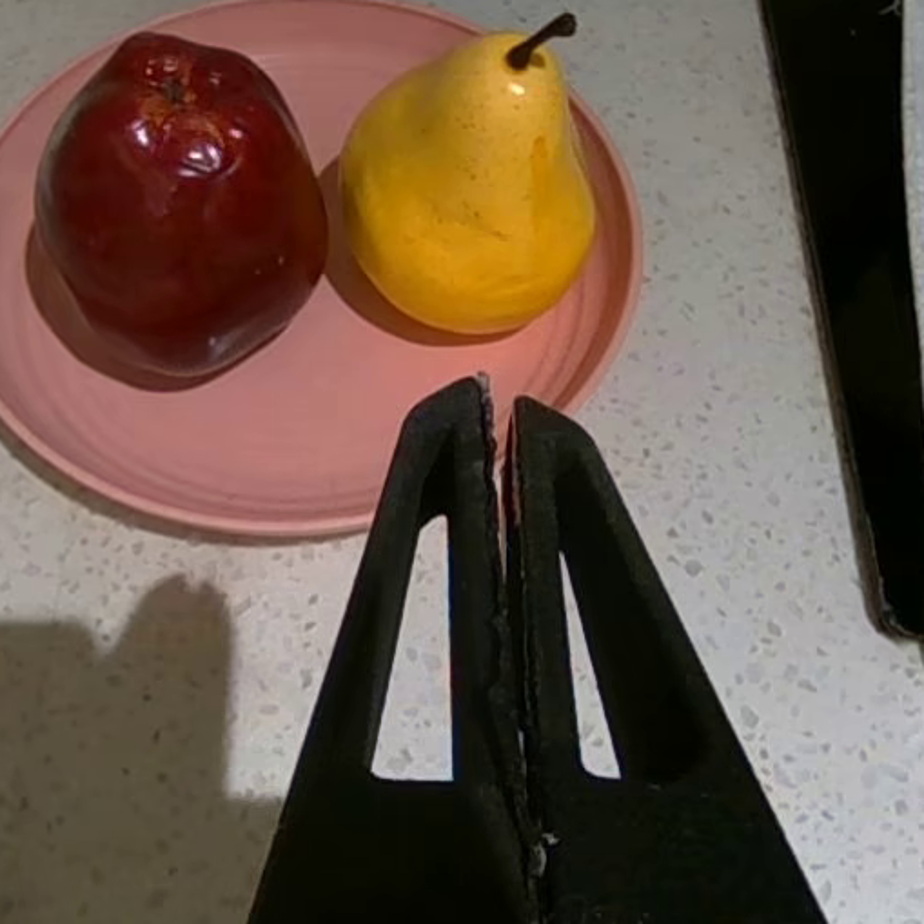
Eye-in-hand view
Which side of the image is free of the pink plate at 249,451, left or right? Answer in JSON. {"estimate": "right"}
If you trim the photo inward from its right edge, which gets cut off first, the pear or the apple? Answer in JSON. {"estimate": "the pear"}
